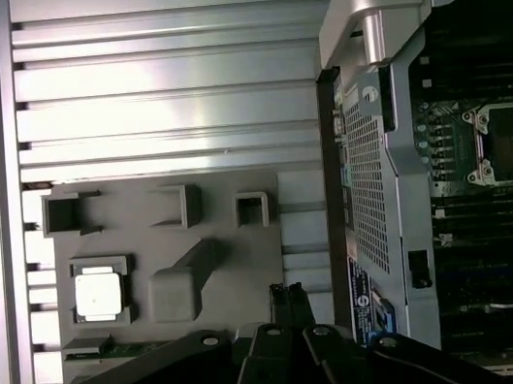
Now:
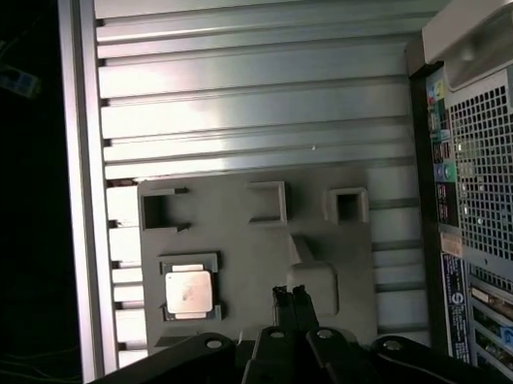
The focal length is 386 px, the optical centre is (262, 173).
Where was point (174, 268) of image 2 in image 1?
[84, 270]
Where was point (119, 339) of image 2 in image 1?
[34, 341]
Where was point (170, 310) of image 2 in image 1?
[80, 312]
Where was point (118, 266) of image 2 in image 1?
[37, 268]
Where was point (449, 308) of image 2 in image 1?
[355, 311]
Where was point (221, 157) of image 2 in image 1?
[137, 161]
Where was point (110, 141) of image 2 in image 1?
[27, 144]
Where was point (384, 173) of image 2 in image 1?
[298, 176]
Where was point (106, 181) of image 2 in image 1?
[22, 184]
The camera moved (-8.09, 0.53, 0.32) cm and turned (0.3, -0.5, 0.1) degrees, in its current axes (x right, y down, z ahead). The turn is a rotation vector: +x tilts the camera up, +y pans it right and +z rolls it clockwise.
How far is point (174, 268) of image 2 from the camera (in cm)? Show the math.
Same point in image 1: (84, 270)
Lens distortion: small
Corrected for the turn = (84, 270) rotated by (-0.3, 0.5, -0.1) degrees = (88, 272)
Parallax in x = 88 − 174 = -86 px
Pixels from centre = 88 − 262 = -174 px
Depth = (focal length × move right − pixels from centre × move ahead) ÷ parallax = (386 × (-8.09) − (-174) × 0.32) ÷ (-86) = (-3122.74 − (-55.68)) ÷ (-86) = -3067.06 ÷ (-86) = 35.7 cm
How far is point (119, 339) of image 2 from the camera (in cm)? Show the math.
Same point in image 1: (34, 341)
Lens distortion: small
Corrected for the turn = (34, 341) rotated by (-0.3, 0.5, -0.1) degrees = (38, 343)
Parallax in x = 38 − 119 = -81 px
Pixels from centre = 38 − 262 = -224 px
Depth = (focal length × move right − pixels from centre × move ahead) ÷ parallax = (386 × (-8.09) − (-224) × 0.32) ÷ (-81) = (-3122.74 − (-71.68)) ÷ (-81) = -3051.06 ÷ (-81) = 37.7 cm
